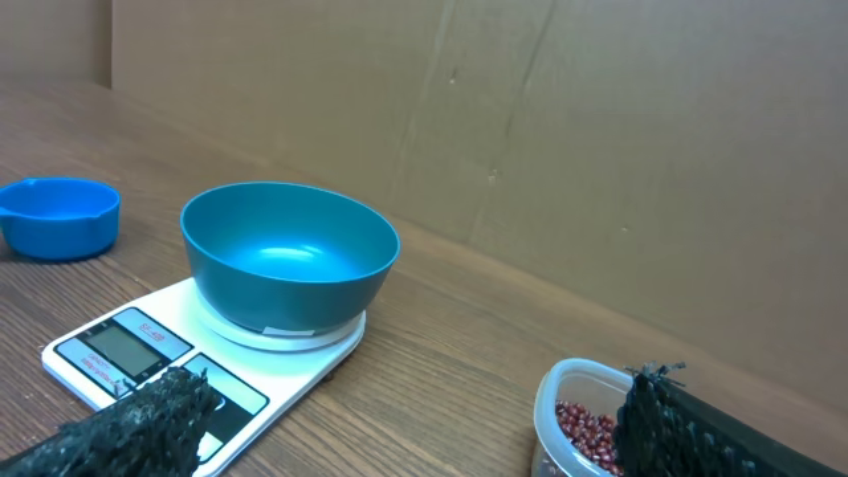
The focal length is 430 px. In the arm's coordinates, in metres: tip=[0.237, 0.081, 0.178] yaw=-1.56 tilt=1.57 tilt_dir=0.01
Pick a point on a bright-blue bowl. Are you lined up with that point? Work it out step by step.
Bright-blue bowl: at (293, 249)
Spot straight below the gripper: below the image
Offset right in the image ≈ -0.089 m
Offset up in the image ≈ 0.297 m
Image right, in the arm's axes = (cos(yaw), sin(yaw)) = (cos(-1.56), sin(-1.56)) = (0.011, -1.000)
Image up, in the arm's axes = (-sin(yaw), cos(yaw)) = (1.000, 0.011)
Move = offset right · image right + offset up · image up = -0.089 · (0.011, -1.000) + 0.297 · (1.000, 0.011) = (0.296, 0.092) m
Target = tip + move = (0.237, 0.081) + (0.296, 0.092) = (0.533, 0.173) m
Distance to move = √(0.296² + 0.092²) = 0.310 m
Lined up (within 0.02 m)? 0.310 ≥ 0.02, so no
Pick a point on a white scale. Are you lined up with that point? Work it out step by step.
White scale: at (166, 330)
Spot straight below the gripper: below the image
Offset right in the image ≈ -0.148 m
Offset up in the image ≈ 0.183 m
Image right, in the arm's axes = (cos(yaw), sin(yaw)) = (cos(-1.56), sin(-1.56)) = (0.011, -1.000)
Image up, in the arm's axes = (-sin(yaw), cos(yaw)) = (1.000, 0.011)
Move = offset right · image right + offset up · image up = -0.148 · (0.011, -1.000) + 0.183 · (1.000, 0.011) = (0.181, 0.150) m
Target = tip + move = (0.237, 0.081) + (0.181, 0.150) = (0.418, 0.231) m
Distance to move = √(0.181² + 0.150²) = 0.235 m
Lined up (within 0.02 m)? 0.235 ≥ 0.02, so no
